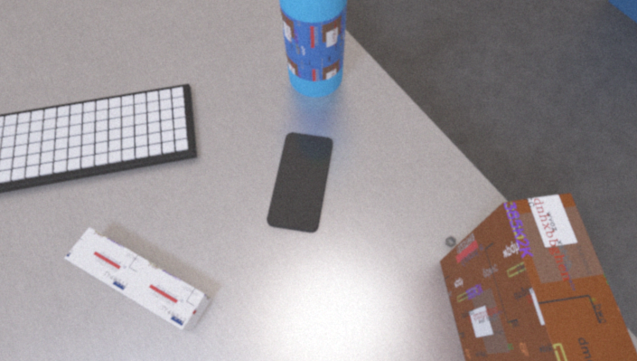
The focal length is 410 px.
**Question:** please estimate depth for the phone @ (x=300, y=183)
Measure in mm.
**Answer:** 583

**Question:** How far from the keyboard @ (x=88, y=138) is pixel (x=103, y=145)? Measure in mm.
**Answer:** 27

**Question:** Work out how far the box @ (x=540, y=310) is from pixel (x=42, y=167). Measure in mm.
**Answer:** 640

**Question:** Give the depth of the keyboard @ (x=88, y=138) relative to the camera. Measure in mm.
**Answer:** 609

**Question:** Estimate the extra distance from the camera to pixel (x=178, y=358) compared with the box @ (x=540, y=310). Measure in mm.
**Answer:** 190

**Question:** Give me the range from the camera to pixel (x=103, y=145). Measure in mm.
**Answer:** 604

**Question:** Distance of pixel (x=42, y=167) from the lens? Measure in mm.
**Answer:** 590

